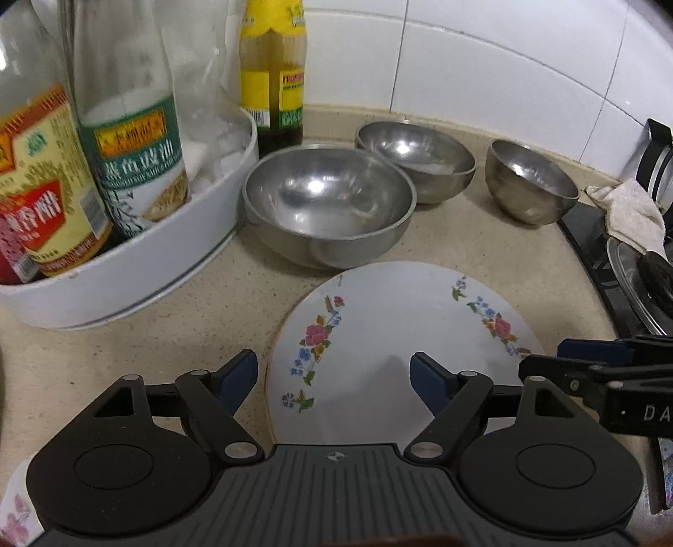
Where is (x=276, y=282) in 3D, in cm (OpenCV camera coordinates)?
(-4.0, -0.1, 21.2)

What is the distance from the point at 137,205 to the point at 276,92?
17.8 cm

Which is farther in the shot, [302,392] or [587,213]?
[587,213]

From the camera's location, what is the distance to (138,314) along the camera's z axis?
18.3 centimetres

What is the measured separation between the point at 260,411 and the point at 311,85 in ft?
1.155

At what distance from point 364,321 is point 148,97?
182mm

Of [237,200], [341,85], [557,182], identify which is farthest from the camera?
[341,85]

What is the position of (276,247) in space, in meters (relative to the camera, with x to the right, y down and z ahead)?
(-0.036, -0.023, 0.188)

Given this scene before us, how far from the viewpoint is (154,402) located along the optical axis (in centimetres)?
8.4

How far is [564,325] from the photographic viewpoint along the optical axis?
0.208 m

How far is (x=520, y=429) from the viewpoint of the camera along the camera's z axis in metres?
0.061

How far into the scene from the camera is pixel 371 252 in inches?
7.51

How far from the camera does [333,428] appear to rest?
147mm

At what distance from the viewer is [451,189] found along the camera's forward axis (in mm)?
254

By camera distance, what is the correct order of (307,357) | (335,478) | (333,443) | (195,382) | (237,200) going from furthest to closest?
(237,200)
(307,357)
(333,443)
(195,382)
(335,478)

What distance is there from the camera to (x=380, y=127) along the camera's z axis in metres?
0.286

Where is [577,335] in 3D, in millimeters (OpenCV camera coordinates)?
(200, 42, 202)

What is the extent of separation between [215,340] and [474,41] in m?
0.411

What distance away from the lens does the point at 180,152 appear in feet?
0.563

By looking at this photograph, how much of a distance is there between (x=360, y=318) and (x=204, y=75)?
0.702ft

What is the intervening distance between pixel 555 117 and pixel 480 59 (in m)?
0.148

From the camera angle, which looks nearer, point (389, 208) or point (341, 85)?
point (389, 208)

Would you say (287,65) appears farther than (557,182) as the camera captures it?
No
